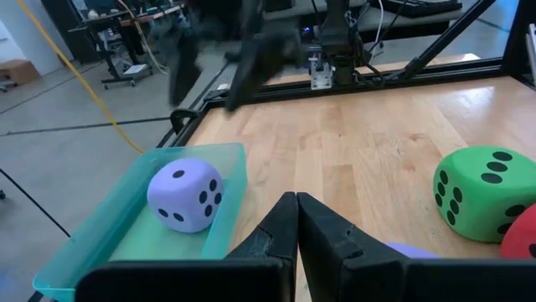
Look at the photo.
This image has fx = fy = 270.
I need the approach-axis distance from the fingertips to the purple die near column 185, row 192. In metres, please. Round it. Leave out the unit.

0.21

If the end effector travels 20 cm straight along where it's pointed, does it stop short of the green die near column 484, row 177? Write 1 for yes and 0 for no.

0

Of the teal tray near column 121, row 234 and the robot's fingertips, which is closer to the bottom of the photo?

the teal tray near column 121, row 234

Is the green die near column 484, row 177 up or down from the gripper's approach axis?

down

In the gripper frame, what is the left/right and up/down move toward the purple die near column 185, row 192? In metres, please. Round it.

0.12 to the left, then 0.11 down

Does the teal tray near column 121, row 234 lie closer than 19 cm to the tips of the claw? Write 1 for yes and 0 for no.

0

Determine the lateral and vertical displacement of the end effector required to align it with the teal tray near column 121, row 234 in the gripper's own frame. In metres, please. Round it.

0.23 to the left, then 0.19 down

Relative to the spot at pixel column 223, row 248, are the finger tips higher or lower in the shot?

higher

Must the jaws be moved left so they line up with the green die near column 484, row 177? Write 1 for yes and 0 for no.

0

